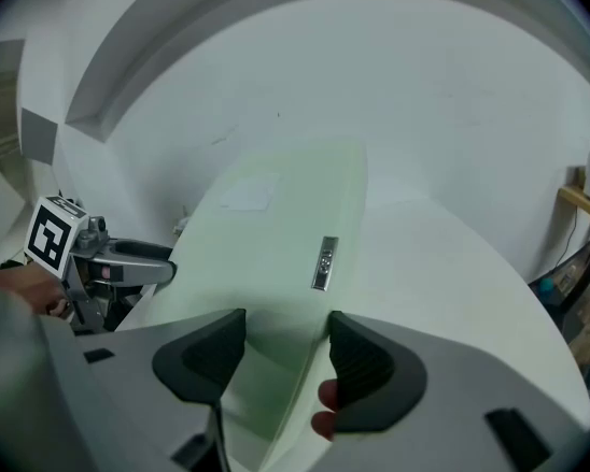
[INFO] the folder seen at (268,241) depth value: 11.8cm
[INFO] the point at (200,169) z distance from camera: 41.9cm
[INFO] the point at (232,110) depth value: 32.9cm
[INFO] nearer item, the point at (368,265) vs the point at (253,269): the point at (253,269)
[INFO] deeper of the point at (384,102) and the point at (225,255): the point at (384,102)
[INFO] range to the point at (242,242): 12.5cm
